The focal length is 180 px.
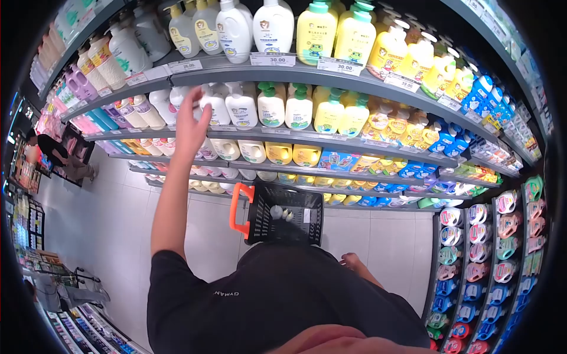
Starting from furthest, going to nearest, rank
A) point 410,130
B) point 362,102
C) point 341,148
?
1. point 341,148
2. point 410,130
3. point 362,102

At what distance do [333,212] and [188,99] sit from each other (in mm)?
1704

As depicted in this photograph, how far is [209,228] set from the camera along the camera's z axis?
1571mm

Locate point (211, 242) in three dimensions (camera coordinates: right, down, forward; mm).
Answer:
(-610, 589, 1443)

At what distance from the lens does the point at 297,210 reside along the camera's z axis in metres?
1.571

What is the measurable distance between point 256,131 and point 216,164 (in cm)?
44.6

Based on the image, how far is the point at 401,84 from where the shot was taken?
333 mm

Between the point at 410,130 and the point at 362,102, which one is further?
the point at 410,130

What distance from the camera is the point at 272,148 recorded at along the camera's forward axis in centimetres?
80.8

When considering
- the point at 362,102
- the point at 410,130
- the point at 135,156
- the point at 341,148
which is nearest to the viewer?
the point at 362,102

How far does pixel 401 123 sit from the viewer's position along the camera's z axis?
1.689 ft

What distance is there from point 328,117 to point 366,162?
381mm

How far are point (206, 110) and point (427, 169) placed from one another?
3.696ft

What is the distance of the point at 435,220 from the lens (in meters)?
1.529

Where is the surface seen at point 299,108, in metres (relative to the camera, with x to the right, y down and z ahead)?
(0.055, -0.204, 0.526)

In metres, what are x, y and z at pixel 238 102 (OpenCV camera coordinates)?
(-0.132, -0.222, 0.512)

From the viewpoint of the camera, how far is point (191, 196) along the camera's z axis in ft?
5.526

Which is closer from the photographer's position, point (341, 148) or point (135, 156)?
point (341, 148)

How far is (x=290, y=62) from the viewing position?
344mm

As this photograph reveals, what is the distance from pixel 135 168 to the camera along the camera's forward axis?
1375 mm

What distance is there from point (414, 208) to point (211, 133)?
2.041m

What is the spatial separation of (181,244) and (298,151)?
0.615 m

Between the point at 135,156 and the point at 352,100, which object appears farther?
the point at 135,156
